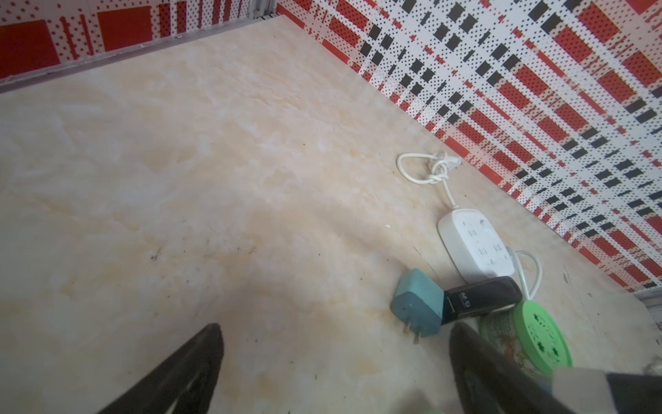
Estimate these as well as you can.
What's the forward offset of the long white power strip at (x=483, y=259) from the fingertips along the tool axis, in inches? 6.9
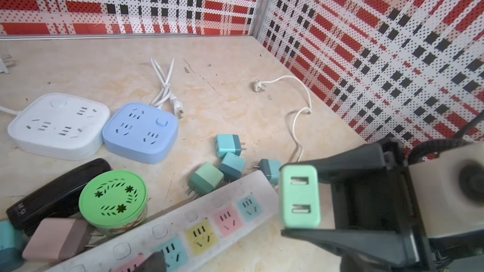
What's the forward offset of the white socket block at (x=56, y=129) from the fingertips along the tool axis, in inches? 8.0
